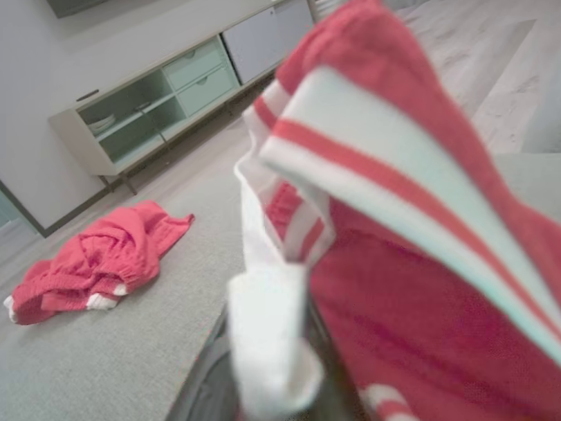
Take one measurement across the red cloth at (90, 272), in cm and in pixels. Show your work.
True span ~ 19.9 cm
Edges: (17, 323), (171, 217)
Apparent span = sqrt((171 - 17)**2 + (323 - 217)**2) = 187 px
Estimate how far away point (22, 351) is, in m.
0.344
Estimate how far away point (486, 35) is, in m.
1.642
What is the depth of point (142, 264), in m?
0.313
